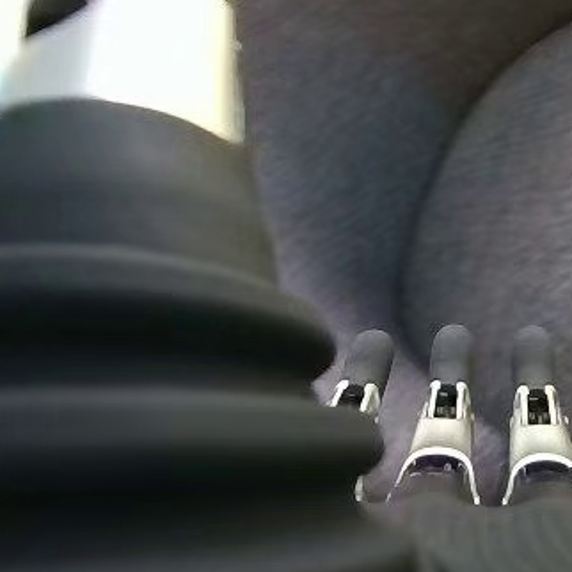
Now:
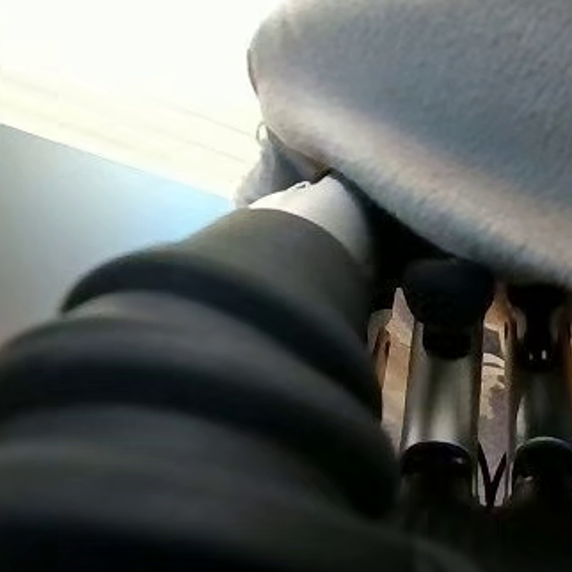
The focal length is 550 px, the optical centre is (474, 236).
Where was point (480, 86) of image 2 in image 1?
out of view
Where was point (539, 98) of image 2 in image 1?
out of view
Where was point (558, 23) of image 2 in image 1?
out of view
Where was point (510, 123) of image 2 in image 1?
out of view
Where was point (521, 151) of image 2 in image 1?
out of view
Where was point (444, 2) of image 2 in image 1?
out of view
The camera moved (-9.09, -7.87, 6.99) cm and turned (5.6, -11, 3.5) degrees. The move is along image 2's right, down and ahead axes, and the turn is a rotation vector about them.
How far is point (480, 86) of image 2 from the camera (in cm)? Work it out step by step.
Same point in image 1: out of view, so can't triangulate
Depth by eye ≈ 9.8 cm
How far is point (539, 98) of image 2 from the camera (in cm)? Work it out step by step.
Same point in image 1: out of view, so can't triangulate
Depth by eye ≈ 9.6 cm
